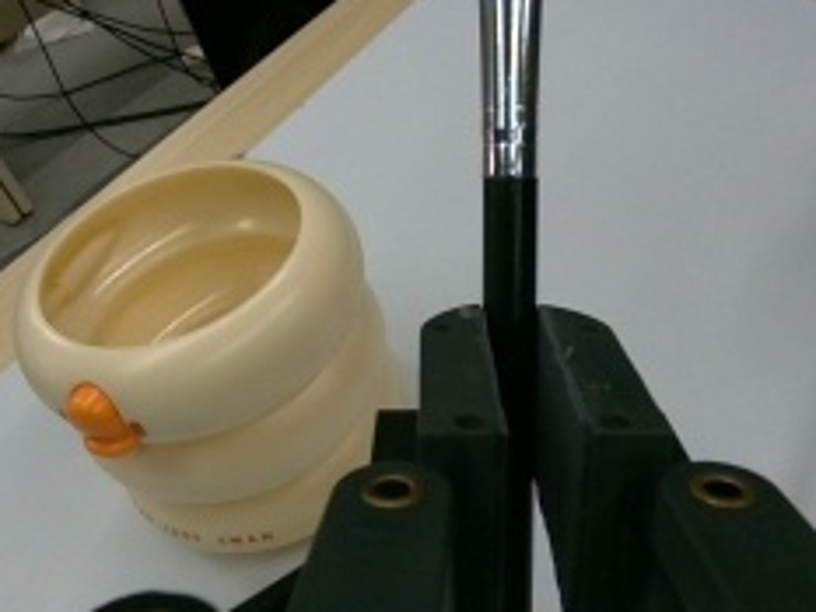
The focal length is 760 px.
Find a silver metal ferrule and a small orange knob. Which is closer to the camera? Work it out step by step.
Silver metal ferrule: at (506, 57), depth: about 9.6 cm
Small orange knob: at (103, 421), depth: about 18.9 cm
Compare the depths: 9.6 < 18.9
Closer to the camera: silver metal ferrule
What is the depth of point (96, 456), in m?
0.199
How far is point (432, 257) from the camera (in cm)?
34.8
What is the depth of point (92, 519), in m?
0.276
